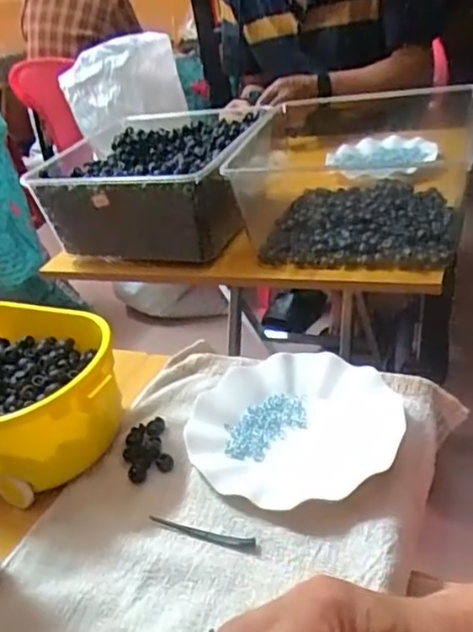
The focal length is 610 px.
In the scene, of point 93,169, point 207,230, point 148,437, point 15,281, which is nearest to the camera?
point 148,437

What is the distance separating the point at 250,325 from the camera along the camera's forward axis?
4.616 ft

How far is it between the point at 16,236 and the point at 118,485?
1.185 m

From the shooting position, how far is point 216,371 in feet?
2.127

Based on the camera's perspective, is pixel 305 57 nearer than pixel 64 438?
No

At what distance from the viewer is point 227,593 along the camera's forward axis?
1.377 feet

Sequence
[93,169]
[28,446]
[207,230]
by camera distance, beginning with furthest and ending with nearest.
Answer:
[93,169]
[207,230]
[28,446]

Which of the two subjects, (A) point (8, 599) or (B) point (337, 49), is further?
(B) point (337, 49)

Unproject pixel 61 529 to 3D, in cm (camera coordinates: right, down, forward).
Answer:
(-14.3, 17.4, 49.0)

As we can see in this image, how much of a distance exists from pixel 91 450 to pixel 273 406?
169 mm

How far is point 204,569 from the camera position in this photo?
43.8 centimetres

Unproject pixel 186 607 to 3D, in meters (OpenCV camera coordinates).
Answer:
(-0.035, 0.202, 0.415)

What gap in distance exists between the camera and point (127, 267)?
901 mm

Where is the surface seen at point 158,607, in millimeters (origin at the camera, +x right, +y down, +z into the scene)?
(-54, 204, 418)

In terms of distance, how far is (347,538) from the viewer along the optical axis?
44.3 centimetres

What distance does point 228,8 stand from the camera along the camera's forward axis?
1384mm

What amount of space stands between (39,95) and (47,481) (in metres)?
1.538

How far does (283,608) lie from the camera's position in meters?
0.311

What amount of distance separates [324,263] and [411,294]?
0.393ft

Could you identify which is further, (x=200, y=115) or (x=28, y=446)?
(x=200, y=115)

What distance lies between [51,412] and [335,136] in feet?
3.176

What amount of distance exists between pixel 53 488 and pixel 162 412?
12.8 cm

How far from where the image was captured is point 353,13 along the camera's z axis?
4.138 ft
